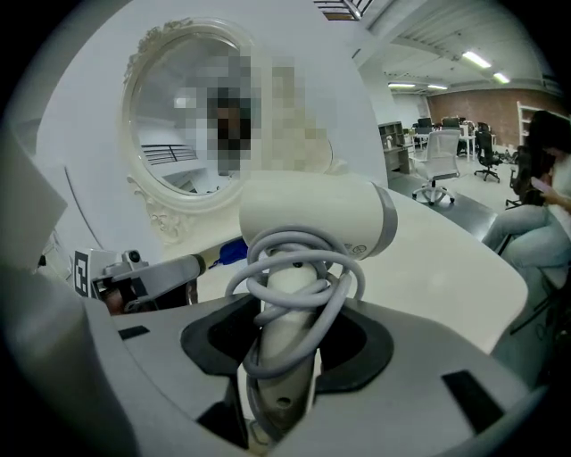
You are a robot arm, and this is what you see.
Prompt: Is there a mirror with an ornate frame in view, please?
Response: Yes, there is.

Prompt: Of the point at (x=220, y=240) and the handle seen at (x=283, y=344), which one is farther from the camera?
Response: the point at (x=220, y=240)

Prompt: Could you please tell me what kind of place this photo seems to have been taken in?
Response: It appears to be a large, open indoor room that looks like an office or workspace.

Prompt: Camera-to-barrel seen at (x=312, y=217) range?
Response: 3.7 in

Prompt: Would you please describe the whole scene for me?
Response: A pale hair dryer with its grey cord wrapped around it is held upright in the gripper, in front of a white table with an ornate cream-framed mirror. A person with dark hair sits on the right, and office chairs and desks can be seen in the bright room behind. Part of the mirror area is pixelated.

